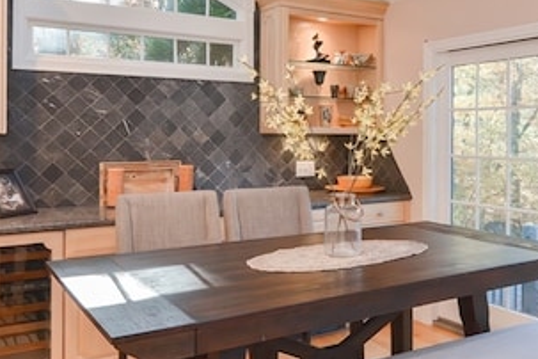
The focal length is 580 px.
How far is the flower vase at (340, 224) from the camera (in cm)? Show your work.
Opposite edges: (343, 191), (342, 257)
Real size ≈ 25.8 cm
Size in pixels = √((343 − 342)² + (257 − 191)²) = 66 px
Distance from the camera = focal length × real size / size in pixels = 580 × 25.8 / 66 = 226.7 cm
